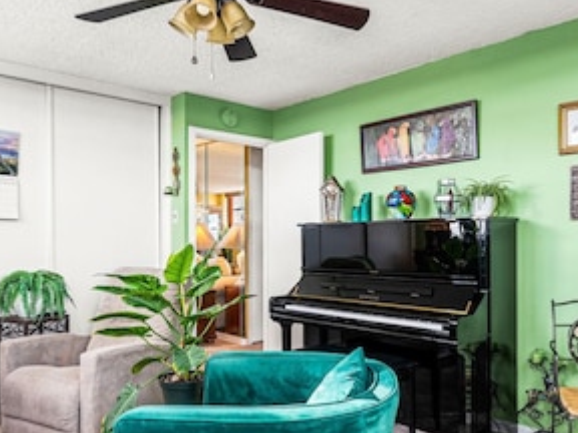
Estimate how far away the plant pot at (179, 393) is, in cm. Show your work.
Opposite edges: (161, 393), (203, 391)
Actual span: about 18.8 cm
Span in the image = sqrt((203 - 161)^2 + (393 - 391)^2) = 42 px
Focal length: about 510 px
Distance from the camera = focal length * actual span / span in the image = 510 * 18.8 / 42 = 228.3 cm
